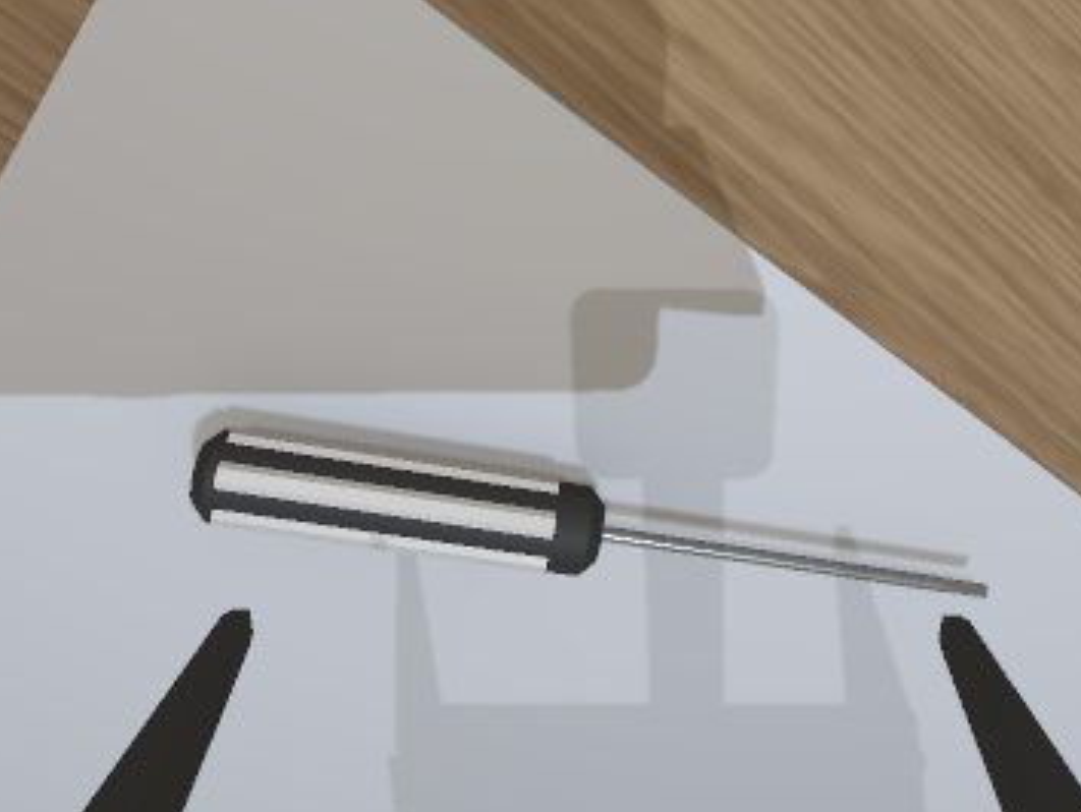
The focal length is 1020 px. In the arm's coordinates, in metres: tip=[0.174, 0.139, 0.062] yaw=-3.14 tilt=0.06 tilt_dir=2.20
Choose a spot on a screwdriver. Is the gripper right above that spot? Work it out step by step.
Screwdriver: pixel (447, 511)
Where the gripper would land: (586, 328)
Offset right in the image: about -0.026 m
Offset up in the image: about -0.030 m
Image right, in the arm's axes = (cos(yaw), sin(yaw)) = (cos(-3.14), sin(-3.14)) = (-1.000, -0.002)
Image up, in the arm's axes = (-sin(yaw), cos(yaw)) = (0.002, -1.000)
Move = offset right * image right + offset up * image up = -0.026 * (-1.000, -0.002) + (-0.030) * (0.002, -1.000) = (0.026, 0.030) m
Goal = tip + move = (0.174, 0.139) + (0.026, 0.030) = (0.200, 0.169) m
Distance to move = sqrt(0.026^2 + 0.030^2) = 0.040 m
Lined up (within 0.02 m)? 0.040 >= 0.02, so no
